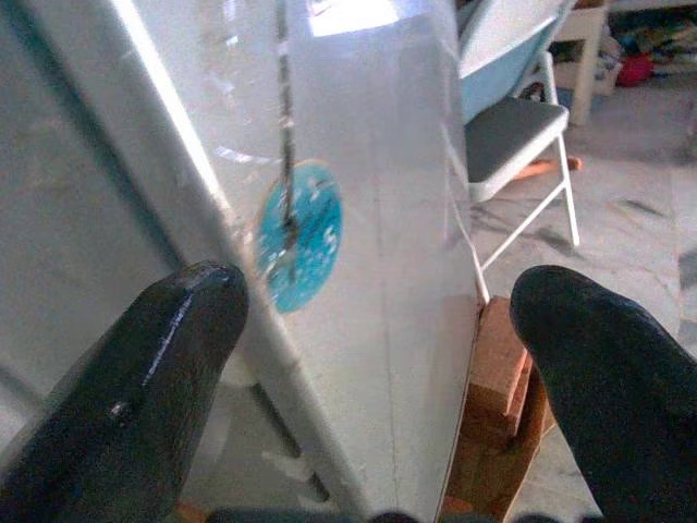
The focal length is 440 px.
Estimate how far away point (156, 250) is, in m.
0.178
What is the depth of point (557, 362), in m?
0.085
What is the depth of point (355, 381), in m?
0.303
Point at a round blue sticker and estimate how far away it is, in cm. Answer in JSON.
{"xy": [296, 275], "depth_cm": 22.3}
